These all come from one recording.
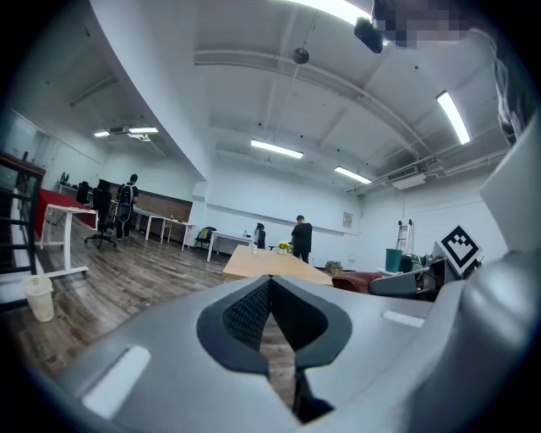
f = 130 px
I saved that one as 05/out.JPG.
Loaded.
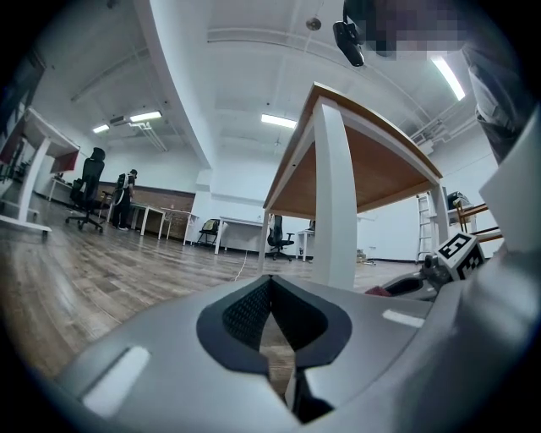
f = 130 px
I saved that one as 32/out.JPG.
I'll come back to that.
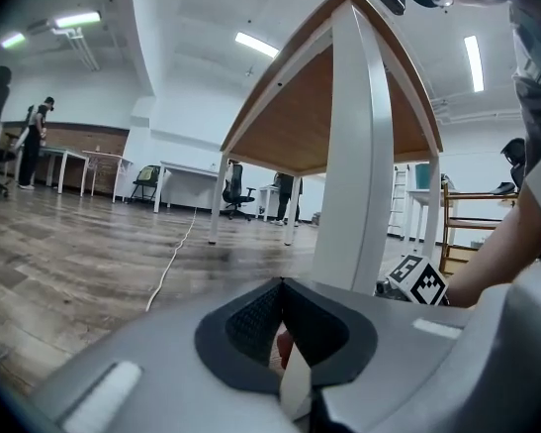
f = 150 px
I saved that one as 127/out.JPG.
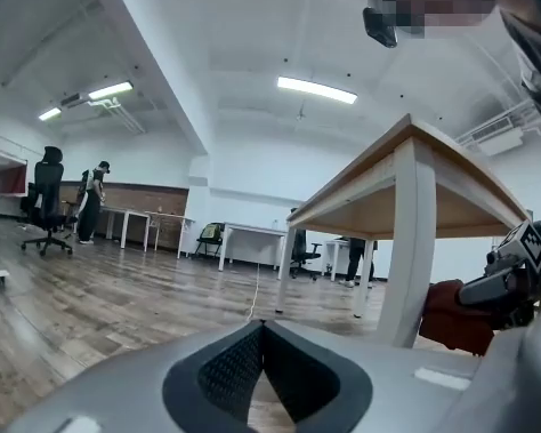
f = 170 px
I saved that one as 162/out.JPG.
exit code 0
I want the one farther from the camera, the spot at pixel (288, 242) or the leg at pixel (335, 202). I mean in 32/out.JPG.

The spot at pixel (288, 242)

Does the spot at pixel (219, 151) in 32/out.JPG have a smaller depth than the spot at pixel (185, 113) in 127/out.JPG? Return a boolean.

False

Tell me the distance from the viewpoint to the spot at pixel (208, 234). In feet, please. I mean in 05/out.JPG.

Roughly 10.7 feet

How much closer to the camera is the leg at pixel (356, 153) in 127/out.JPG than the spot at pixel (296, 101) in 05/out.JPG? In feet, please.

5.9 feet

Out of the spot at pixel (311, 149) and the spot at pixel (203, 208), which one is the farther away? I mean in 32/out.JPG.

The spot at pixel (203, 208)

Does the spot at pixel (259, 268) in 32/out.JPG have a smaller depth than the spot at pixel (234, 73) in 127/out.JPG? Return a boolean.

True

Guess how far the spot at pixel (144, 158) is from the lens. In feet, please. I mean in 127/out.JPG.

Roughly 7.4 feet

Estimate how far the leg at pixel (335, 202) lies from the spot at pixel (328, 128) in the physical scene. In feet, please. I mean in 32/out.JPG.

Roughly 0.5 feet

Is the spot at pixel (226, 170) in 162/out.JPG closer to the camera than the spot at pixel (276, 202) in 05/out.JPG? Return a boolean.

True

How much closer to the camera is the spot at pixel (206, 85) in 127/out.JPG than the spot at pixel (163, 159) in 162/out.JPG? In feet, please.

3.2 feet

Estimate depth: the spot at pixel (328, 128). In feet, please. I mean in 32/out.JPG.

Roughly 0.7 feet

